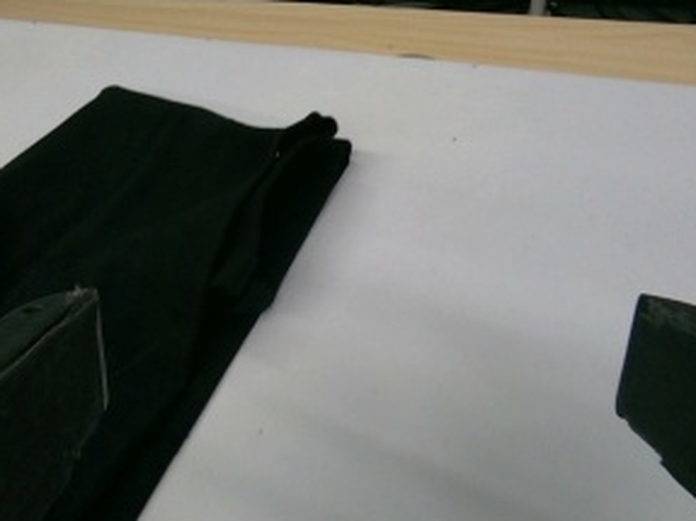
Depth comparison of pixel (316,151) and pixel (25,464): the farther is pixel (316,151).
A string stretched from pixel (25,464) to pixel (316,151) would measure 8 inches.
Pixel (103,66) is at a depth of 15 inches.
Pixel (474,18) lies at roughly 15 inches from the camera.
